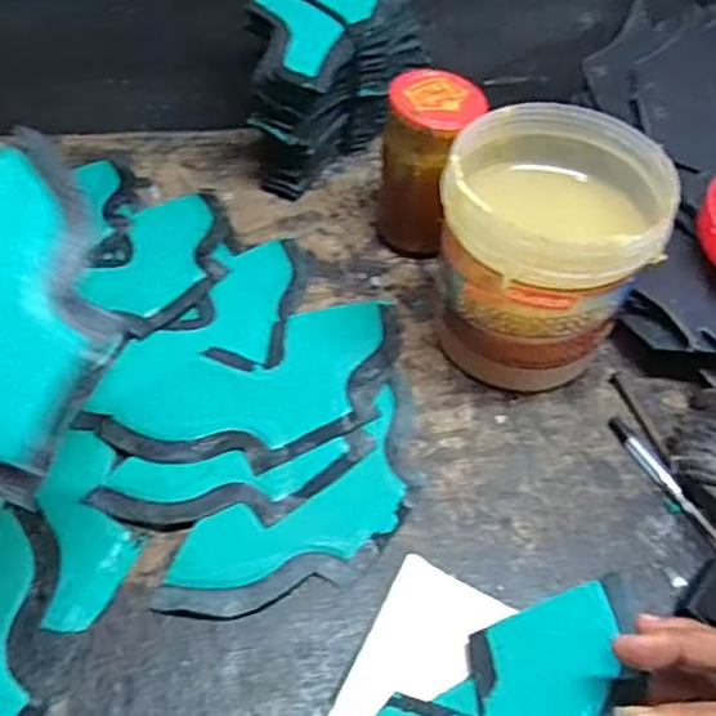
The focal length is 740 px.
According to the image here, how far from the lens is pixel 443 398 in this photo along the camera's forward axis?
455 millimetres

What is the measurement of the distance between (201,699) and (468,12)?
0.55 m

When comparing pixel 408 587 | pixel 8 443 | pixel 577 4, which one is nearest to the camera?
pixel 8 443

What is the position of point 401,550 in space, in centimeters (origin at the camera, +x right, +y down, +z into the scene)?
(2.3, 10.1, 39.0)

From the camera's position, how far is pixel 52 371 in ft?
0.96

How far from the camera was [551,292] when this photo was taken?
383mm

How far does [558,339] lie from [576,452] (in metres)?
0.07

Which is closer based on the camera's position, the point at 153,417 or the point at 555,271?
the point at 555,271

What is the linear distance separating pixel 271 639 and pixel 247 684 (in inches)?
0.90

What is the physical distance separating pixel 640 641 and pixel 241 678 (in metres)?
0.18

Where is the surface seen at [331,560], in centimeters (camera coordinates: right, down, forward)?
(-1.4, 10.4, 38.1)

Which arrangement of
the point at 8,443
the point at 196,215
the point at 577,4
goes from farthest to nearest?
the point at 577,4, the point at 196,215, the point at 8,443

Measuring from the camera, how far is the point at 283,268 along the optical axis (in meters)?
0.51

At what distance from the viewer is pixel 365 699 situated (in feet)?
1.05

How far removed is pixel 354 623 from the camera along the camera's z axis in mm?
367

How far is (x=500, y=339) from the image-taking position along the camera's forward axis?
42.2 centimetres

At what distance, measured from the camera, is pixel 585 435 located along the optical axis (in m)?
0.44

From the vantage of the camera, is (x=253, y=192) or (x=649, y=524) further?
(x=253, y=192)

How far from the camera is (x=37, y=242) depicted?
0.30 m

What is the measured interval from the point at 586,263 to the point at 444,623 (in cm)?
18.5

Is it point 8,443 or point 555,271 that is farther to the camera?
point 555,271

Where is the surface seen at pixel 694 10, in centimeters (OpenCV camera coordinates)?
(28.3, -29.2, 62.3)

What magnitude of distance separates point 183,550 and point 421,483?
0.437 feet
